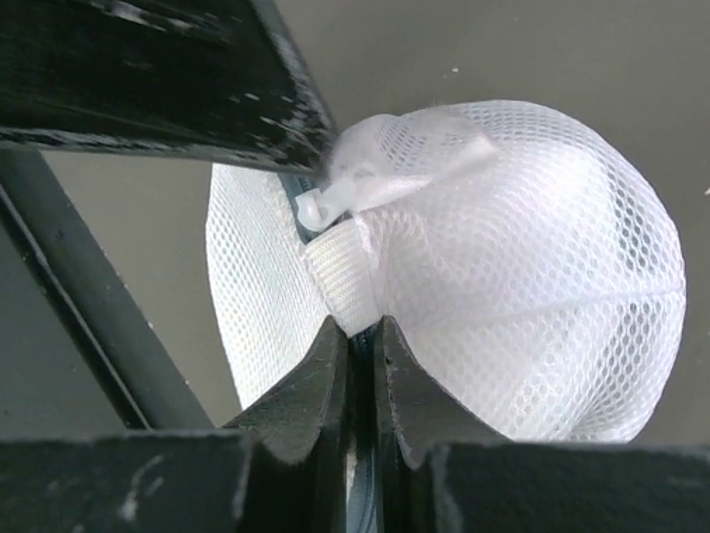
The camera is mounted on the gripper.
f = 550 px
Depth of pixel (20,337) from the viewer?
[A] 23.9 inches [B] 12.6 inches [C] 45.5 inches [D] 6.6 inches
B
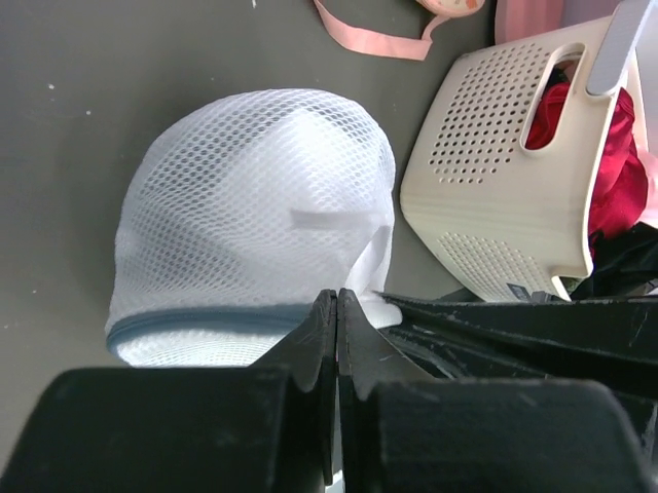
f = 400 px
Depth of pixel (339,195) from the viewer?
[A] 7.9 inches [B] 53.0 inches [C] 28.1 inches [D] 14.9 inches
A
